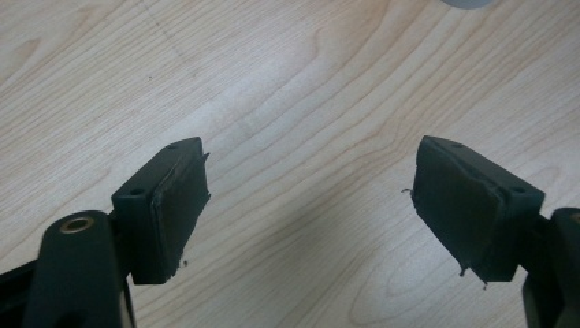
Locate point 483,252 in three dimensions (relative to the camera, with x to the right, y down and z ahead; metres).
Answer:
(0.048, 0.022, 0.074)

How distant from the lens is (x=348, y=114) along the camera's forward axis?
15.5cm

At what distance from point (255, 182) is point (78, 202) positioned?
9.1 centimetres

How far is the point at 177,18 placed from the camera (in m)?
0.17

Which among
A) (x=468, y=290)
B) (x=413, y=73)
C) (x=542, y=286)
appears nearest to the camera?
(x=542, y=286)

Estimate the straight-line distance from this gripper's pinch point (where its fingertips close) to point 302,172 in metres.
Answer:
0.04

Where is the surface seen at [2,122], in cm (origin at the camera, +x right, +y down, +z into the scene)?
(-15.8, -2.3, 16.2)

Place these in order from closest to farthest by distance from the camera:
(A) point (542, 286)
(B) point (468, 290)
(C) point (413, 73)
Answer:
(A) point (542, 286)
(B) point (468, 290)
(C) point (413, 73)

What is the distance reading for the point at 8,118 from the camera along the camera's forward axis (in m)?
0.16

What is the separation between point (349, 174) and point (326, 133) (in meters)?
0.02

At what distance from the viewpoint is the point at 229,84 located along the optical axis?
0.16 meters

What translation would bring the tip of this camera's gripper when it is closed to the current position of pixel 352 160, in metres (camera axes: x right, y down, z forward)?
(0.027, 0.003, 0.042)

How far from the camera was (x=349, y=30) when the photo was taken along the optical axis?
0.541 feet

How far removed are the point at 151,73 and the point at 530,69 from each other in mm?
205

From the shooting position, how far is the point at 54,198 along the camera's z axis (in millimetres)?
152

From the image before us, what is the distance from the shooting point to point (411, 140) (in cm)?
15.1

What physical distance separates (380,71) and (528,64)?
0.08 meters

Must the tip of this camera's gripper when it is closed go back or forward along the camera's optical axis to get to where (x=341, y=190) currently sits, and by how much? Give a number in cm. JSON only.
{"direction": "forward", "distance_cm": 4.0}

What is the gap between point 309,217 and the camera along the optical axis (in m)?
0.14

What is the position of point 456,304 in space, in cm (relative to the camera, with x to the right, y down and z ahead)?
(7.6, 6.4, 13.5)

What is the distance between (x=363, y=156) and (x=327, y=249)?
4.9 centimetres

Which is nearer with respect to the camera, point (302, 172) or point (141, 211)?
point (141, 211)

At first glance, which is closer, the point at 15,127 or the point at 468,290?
the point at 468,290

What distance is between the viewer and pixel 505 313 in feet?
0.44

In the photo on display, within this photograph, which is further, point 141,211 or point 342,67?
point 342,67

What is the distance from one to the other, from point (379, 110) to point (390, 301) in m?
0.09

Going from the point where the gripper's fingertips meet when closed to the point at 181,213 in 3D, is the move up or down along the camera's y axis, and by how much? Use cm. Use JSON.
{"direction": "down", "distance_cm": 1.9}
